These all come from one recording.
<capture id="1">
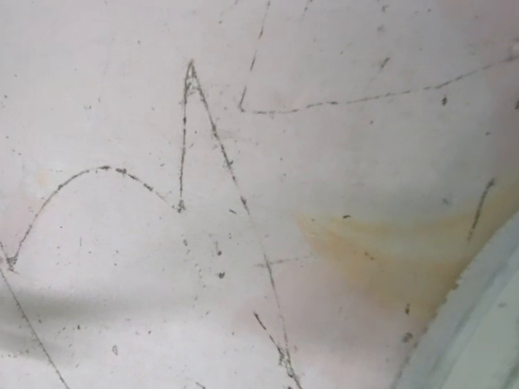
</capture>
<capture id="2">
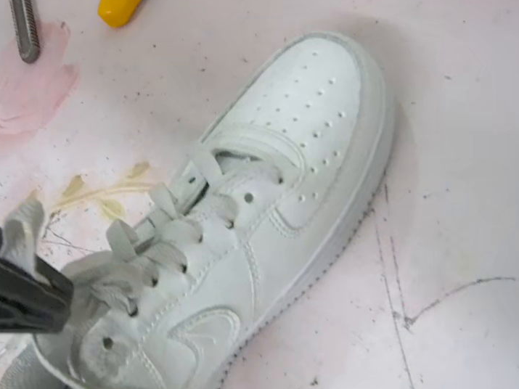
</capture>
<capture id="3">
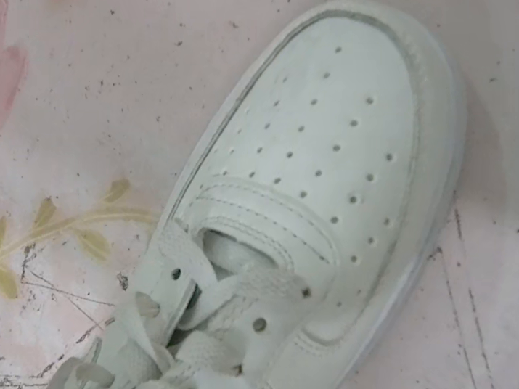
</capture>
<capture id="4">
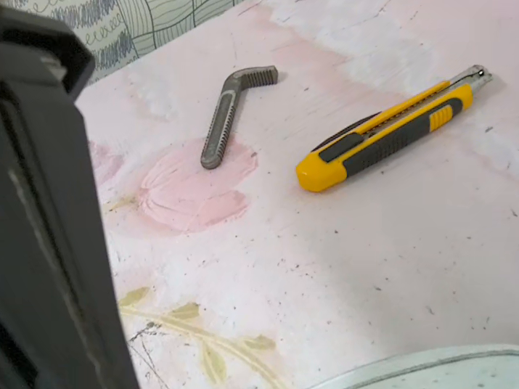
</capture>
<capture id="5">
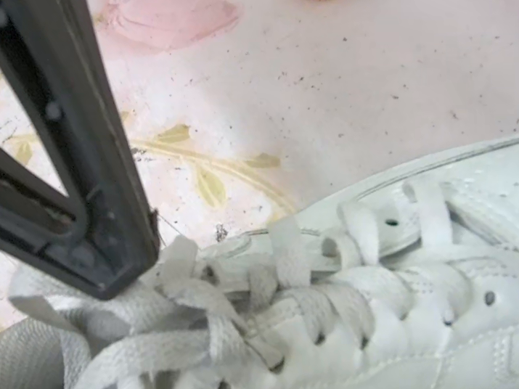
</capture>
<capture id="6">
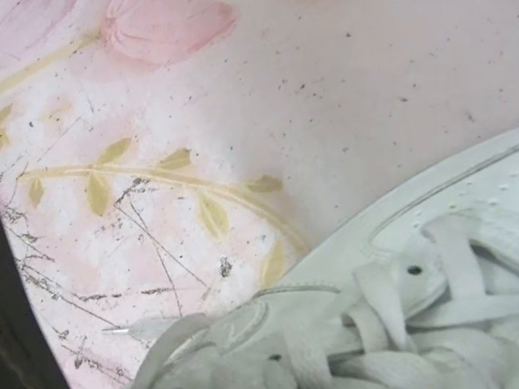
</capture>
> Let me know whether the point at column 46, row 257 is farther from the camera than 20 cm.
yes
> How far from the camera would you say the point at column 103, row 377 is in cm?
roughly 23.3 cm
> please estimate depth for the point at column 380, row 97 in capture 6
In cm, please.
roughly 25.9 cm
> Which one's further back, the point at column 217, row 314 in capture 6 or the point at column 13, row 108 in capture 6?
the point at column 13, row 108 in capture 6
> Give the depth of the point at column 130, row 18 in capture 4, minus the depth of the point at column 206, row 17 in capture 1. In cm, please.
43.3 cm
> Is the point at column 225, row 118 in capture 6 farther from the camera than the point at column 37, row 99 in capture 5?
yes
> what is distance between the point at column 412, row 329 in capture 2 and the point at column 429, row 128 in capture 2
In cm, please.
roughly 9.4 cm
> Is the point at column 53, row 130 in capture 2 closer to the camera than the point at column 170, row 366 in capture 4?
no
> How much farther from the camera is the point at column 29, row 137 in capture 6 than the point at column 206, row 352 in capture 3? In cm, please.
19.7 cm
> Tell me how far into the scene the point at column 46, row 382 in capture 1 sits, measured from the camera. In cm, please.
roughly 17.0 cm
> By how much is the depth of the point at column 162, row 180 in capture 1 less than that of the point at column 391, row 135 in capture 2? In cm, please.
8.5 cm
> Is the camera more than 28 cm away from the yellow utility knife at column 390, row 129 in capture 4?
yes
